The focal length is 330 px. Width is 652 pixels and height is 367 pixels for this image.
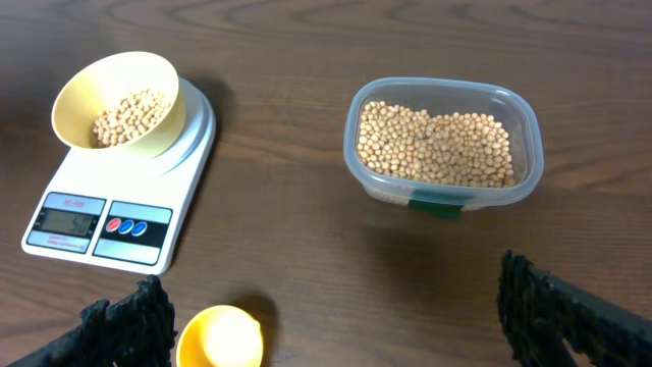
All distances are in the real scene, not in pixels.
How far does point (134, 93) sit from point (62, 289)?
207mm

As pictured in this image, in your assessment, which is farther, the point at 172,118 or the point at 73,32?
the point at 73,32

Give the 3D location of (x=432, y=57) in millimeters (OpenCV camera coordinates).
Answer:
(141, -159, 422)

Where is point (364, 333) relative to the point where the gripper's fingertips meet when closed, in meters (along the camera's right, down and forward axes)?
(0.035, 0.093, 0.182)

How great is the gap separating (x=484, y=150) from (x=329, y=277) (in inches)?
7.32

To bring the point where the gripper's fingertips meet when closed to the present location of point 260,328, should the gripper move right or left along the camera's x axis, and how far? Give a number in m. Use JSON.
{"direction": "left", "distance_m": 0.053}

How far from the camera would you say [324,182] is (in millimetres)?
347

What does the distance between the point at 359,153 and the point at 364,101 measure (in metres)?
0.054

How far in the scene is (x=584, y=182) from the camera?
1.075 feet

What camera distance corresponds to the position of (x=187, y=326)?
253 mm

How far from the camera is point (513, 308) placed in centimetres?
8.4

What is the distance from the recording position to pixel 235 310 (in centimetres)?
25.9

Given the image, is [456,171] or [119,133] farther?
[119,133]

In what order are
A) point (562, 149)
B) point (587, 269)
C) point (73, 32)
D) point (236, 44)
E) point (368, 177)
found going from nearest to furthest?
point (368, 177) < point (587, 269) < point (562, 149) < point (236, 44) < point (73, 32)

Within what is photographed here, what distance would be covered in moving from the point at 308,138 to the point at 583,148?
29.4 centimetres

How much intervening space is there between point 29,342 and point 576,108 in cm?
59.7

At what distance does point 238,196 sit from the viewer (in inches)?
13.58

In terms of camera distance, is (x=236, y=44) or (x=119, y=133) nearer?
(x=119, y=133)

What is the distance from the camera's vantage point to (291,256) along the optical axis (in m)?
0.312

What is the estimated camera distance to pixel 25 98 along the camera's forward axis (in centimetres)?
43.5

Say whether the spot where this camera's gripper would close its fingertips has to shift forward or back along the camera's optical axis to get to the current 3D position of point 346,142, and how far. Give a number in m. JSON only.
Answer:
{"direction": "forward", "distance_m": 0.190}

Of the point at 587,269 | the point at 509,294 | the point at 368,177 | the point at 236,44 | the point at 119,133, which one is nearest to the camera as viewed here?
the point at 509,294

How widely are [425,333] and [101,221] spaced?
317 mm

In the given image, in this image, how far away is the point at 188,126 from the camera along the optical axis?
13.50 inches

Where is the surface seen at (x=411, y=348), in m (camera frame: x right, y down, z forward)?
(0.072, 0.136, 0.269)

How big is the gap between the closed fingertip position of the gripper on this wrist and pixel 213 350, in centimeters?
21.6

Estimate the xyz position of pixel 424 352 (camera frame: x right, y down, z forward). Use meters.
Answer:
(0.083, 0.138, 0.267)
